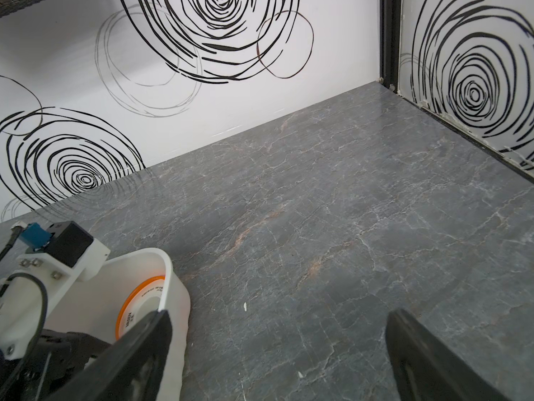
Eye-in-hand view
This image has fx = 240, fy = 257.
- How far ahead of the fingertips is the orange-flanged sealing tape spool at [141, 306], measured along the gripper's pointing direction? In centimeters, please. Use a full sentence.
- Along the gripper's pointing direction, the orange-flanged sealing tape spool at [141, 306] lies ahead of the fingertips by 11.9 centimeters.
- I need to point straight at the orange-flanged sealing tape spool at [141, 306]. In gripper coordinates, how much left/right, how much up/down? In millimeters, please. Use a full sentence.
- To line the gripper up with the orange-flanged sealing tape spool at [141, 306] in its own frame, it should move 152 millimeters left and 144 millimeters down.
